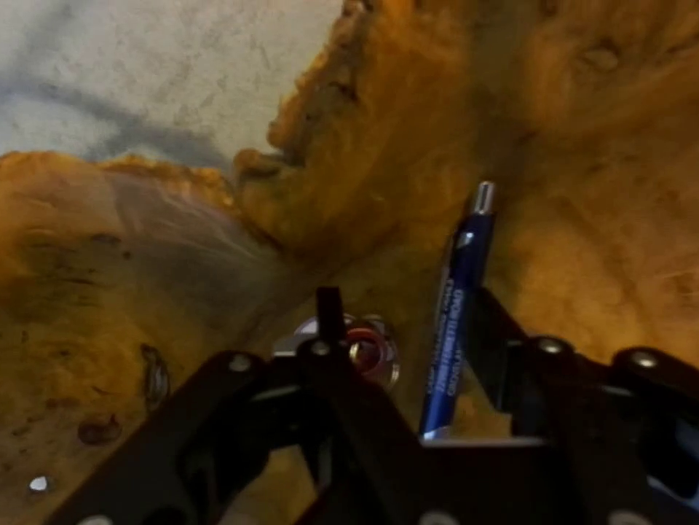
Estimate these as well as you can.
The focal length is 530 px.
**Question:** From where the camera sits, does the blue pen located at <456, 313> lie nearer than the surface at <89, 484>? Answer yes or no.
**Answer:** no

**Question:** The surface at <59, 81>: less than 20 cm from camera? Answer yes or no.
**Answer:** yes

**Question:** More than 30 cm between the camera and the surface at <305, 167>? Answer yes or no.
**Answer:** no

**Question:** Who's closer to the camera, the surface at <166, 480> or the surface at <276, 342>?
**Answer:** Looks like the surface at <166, 480>.

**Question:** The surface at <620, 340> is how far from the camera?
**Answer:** Estimated at 20.9 cm.

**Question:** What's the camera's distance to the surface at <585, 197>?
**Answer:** It's roughly 17.9 cm from the lens.

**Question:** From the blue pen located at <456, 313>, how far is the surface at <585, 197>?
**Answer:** Somewhere around 5.6 cm.

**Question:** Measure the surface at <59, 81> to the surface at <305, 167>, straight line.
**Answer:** Estimated: 9.1 cm.

